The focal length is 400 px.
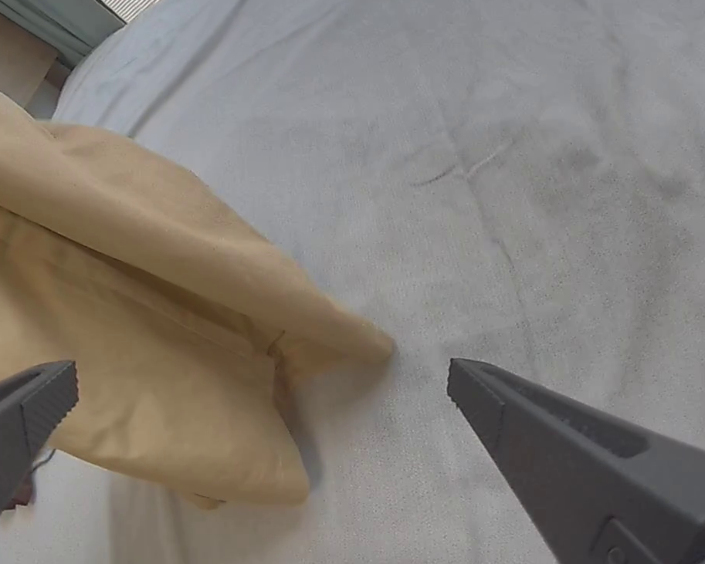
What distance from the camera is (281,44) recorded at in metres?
0.461

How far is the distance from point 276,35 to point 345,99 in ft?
0.690

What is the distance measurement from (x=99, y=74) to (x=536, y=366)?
115.9 centimetres

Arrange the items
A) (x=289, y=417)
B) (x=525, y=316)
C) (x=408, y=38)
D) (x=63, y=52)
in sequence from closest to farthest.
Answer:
(x=525, y=316), (x=289, y=417), (x=408, y=38), (x=63, y=52)

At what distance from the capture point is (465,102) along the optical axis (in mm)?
306

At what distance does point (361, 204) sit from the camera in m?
0.327

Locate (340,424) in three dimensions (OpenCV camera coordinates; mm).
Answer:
(-6, 98, 280)

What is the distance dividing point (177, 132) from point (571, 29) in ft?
1.641

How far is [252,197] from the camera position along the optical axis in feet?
1.278

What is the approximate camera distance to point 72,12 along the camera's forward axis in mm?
850

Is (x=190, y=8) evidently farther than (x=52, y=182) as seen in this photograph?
Yes

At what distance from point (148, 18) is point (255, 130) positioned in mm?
825

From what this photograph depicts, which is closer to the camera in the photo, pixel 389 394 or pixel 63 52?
pixel 389 394

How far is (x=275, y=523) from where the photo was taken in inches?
10.75

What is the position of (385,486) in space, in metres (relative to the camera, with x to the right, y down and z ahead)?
(0.024, 0.129, 0.253)

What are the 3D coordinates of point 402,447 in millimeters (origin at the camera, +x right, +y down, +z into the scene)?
(33, 104, 258)

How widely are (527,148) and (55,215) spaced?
29.0cm

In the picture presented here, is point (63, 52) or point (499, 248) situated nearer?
point (499, 248)

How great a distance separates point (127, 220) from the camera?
144 millimetres

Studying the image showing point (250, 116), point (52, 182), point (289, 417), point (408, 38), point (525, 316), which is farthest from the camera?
point (250, 116)

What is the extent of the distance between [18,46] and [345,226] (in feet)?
4.457

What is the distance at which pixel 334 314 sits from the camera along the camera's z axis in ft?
0.710

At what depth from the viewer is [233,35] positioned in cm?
53.9
